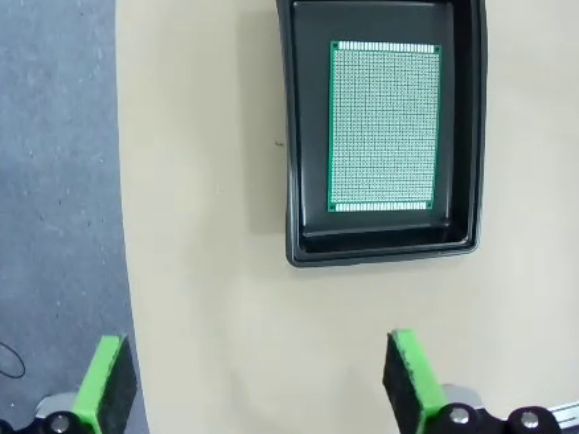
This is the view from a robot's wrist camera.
When the spot at column 12, row 36 and the spot at column 128, row 90 are compared by distance to the camera, the closer is the spot at column 128, row 90.
Measured from the camera, the spot at column 325, row 352 is 38.3 centimetres away.
Measured from the camera, the spot at column 410, row 258 is 33.0 centimetres away.
Between the spot at column 27, row 254 and the spot at column 312, row 274, the more distant from the lens is the spot at column 27, row 254.
In camera coordinates, the spot at column 571, row 77 has a depth of 32.6 centimetres.
The distance of the spot at column 312, row 274 from the spot at column 128, row 90 is about 19.0 centimetres.
